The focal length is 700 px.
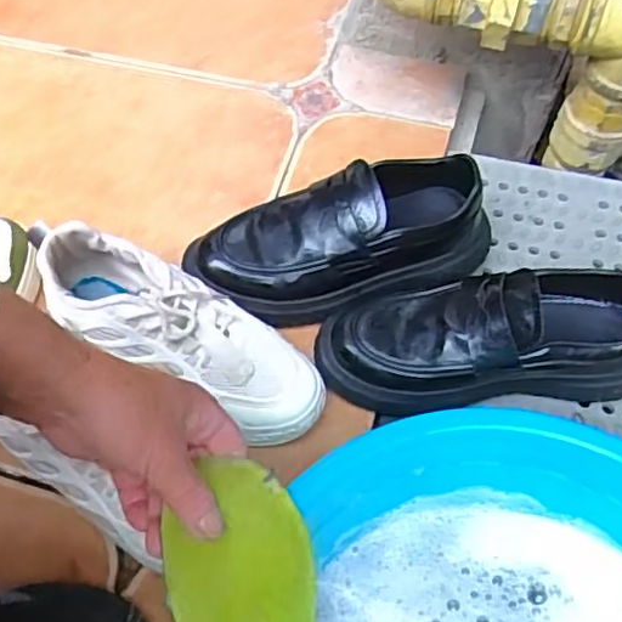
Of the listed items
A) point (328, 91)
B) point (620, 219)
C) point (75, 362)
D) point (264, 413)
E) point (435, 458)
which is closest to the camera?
point (75, 362)

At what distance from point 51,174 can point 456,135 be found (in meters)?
0.47

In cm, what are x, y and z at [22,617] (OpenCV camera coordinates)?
(-20.1, 21.3, 48.5)

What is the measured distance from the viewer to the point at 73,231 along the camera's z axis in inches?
23.30

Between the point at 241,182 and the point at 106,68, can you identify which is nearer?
the point at 241,182

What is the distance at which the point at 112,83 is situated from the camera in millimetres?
856

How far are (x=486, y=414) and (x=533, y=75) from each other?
0.54 metres

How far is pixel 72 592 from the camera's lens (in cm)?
51.1

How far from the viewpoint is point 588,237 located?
702 millimetres

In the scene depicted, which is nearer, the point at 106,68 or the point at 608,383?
the point at 608,383

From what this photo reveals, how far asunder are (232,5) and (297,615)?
2.609 ft

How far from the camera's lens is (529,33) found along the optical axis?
65.5 centimetres

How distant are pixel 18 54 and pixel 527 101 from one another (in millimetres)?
658

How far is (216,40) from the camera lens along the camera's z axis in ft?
2.94

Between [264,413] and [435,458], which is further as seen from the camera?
[264,413]

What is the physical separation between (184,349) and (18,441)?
0.14 metres

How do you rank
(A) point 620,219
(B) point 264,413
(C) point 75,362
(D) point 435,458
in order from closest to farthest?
(C) point 75,362 < (D) point 435,458 < (B) point 264,413 < (A) point 620,219

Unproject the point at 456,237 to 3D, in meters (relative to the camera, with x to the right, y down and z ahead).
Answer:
(0.131, -0.067, 0.634)

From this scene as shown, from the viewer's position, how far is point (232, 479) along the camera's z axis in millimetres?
425

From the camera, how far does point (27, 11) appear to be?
942mm

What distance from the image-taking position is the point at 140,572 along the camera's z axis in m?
0.54

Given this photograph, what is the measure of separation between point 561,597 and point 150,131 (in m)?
0.63

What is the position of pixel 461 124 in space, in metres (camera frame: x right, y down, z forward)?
(0.179, -0.224, 0.832)
